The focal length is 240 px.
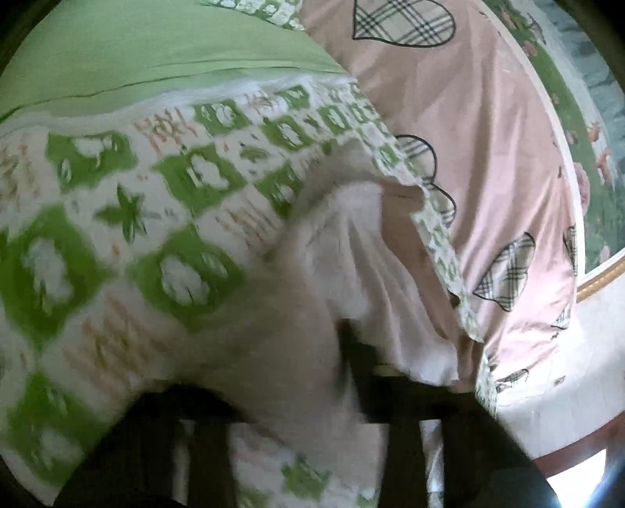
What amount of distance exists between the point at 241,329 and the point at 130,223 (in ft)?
0.218

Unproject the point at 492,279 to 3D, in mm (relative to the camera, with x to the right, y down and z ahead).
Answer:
(421, 38, 435)

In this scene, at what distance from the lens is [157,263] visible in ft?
0.290

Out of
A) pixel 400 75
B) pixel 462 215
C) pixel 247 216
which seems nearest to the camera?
pixel 247 216

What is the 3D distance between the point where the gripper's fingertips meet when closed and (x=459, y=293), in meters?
0.400

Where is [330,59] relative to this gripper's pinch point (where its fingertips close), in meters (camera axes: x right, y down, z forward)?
(0.037, -0.367, 0.159)

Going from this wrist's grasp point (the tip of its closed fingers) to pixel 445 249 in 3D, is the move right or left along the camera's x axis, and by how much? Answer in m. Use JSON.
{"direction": "right", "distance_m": 0.238}

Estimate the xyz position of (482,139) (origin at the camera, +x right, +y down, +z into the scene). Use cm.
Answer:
(29.7, -21.0, 29.1)

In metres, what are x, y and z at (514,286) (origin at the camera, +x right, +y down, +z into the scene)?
(0.482, 0.054, 0.410)

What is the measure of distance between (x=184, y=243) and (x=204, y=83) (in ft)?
0.348

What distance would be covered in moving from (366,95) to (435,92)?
12.1 centimetres

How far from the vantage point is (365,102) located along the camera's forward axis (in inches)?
12.53

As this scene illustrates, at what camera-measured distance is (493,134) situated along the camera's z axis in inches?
10.88

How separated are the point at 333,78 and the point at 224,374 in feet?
1.116

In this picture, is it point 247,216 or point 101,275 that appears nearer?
point 101,275

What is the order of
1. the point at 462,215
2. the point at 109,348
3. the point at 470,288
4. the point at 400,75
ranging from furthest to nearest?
the point at 470,288 → the point at 462,215 → the point at 400,75 → the point at 109,348

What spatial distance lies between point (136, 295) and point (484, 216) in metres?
0.514

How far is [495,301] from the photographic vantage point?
463 millimetres

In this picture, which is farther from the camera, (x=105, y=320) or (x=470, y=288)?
(x=470, y=288)

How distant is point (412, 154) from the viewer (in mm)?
363

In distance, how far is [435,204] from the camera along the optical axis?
385 mm

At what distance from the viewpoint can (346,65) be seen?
31.4 centimetres

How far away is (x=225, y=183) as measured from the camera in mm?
119

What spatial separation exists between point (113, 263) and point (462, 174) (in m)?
0.472

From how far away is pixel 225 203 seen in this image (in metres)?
0.117

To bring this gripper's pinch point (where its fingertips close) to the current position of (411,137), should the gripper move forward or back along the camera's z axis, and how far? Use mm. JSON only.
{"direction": "forward", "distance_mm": 216}

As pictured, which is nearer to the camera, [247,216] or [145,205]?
[145,205]
